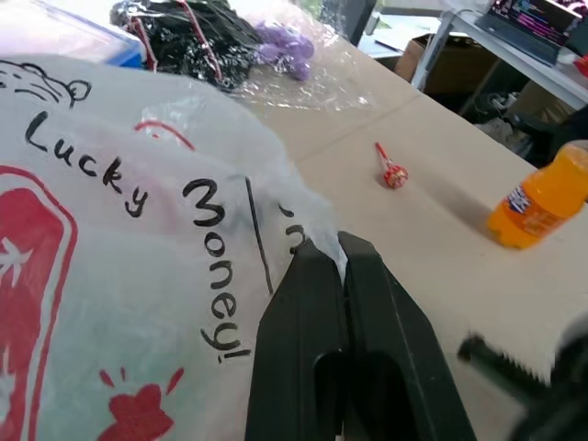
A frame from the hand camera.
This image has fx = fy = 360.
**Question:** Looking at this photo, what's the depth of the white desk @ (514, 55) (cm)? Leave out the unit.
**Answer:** 112.3

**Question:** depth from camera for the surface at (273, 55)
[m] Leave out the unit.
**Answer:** 0.467

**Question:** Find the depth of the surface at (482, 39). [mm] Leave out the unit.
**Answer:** 1178

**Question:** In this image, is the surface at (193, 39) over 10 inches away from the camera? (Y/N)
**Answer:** Y

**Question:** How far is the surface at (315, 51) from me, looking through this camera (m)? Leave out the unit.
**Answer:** 0.546

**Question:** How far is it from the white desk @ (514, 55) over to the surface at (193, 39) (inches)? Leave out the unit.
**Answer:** 44.4

